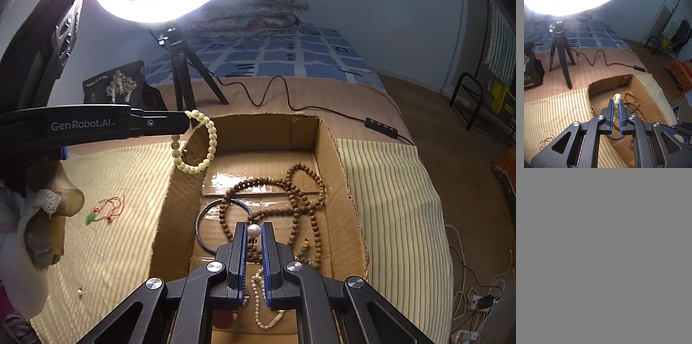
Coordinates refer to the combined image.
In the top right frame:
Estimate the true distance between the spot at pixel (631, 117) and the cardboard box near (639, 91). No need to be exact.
approx. 8 inches
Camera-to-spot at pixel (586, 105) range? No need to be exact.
approx. 9 inches
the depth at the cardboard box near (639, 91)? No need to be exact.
approx. 10 inches
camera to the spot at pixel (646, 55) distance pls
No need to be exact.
approx. 54 inches
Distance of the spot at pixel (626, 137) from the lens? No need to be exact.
approx. 7 inches
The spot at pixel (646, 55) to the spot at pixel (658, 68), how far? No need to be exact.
approx. 14 inches
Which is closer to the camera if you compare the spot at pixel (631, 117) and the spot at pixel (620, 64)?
the spot at pixel (631, 117)
